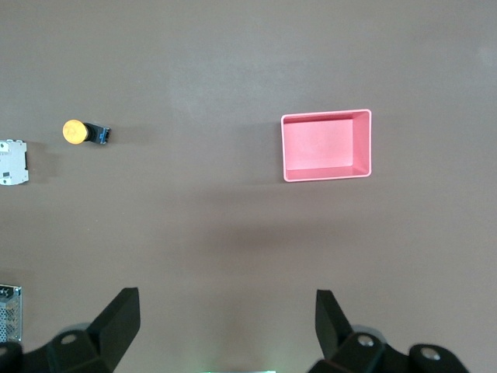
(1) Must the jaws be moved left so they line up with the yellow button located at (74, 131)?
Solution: Yes.
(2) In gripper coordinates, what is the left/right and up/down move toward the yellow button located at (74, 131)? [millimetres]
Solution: It's 268 mm left and 112 mm up.
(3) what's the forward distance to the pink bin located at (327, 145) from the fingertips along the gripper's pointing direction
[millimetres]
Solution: Estimated 402 mm.
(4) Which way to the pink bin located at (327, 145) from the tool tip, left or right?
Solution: Going by the photo, right.
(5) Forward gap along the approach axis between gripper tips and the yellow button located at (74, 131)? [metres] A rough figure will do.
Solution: Around 0.33 m to go.
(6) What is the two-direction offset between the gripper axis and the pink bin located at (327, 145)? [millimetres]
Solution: Move 156 mm right and 91 mm up.
